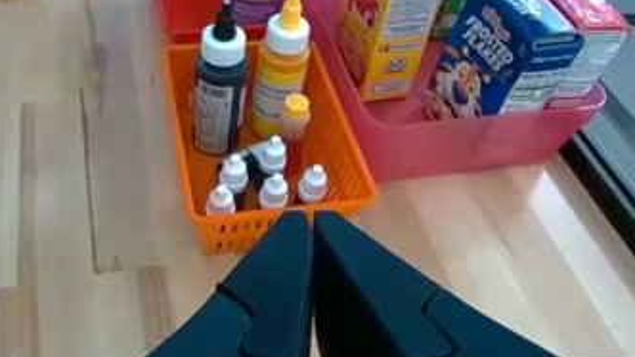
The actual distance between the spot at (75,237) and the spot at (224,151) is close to 11.6 centimeters.
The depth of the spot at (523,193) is 47.4 centimeters.
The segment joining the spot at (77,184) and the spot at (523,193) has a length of 32.0 centimeters.
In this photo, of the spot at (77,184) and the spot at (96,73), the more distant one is the spot at (96,73).
